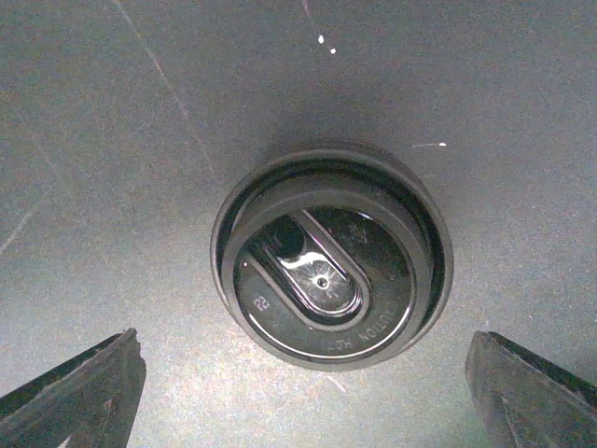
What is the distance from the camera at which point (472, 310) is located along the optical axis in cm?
16.4

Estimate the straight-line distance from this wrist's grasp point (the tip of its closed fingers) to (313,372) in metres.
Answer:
0.091

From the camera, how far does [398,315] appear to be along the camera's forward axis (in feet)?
0.397

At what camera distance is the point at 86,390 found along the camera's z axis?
0.233ft

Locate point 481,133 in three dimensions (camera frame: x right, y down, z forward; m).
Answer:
(0.078, -0.038, 0.151)

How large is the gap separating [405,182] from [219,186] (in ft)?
0.281

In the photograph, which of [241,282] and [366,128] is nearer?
[241,282]

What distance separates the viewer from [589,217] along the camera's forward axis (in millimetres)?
152

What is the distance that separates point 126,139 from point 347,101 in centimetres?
10.2

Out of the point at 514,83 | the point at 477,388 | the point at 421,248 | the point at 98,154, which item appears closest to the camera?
the point at 477,388

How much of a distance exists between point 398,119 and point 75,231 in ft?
0.530

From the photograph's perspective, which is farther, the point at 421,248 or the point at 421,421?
the point at 421,421

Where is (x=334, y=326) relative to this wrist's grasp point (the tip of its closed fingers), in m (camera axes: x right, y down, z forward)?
(0.011, 0.002, 0.031)

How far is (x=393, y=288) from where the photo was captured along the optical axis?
11.9 cm

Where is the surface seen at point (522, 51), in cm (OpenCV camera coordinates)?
(9.1, -6.9, 14.5)

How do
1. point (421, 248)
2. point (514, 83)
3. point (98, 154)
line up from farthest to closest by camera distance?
point (98, 154) > point (514, 83) > point (421, 248)

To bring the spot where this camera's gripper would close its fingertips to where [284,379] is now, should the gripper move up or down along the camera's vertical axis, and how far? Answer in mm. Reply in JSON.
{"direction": "down", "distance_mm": 43}

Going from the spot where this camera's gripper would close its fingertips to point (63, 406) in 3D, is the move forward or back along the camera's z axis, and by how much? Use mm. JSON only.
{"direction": "back", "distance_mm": 31}

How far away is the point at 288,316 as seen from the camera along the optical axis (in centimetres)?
13.0

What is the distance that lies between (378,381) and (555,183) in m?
0.118

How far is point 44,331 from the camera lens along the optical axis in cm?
19.0

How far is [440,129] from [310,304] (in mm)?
91

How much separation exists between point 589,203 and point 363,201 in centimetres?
11.1

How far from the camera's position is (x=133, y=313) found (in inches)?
7.18

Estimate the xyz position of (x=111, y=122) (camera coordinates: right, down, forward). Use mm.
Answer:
(-85, -47, 167)

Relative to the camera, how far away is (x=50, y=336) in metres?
0.190

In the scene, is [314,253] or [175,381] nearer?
[314,253]
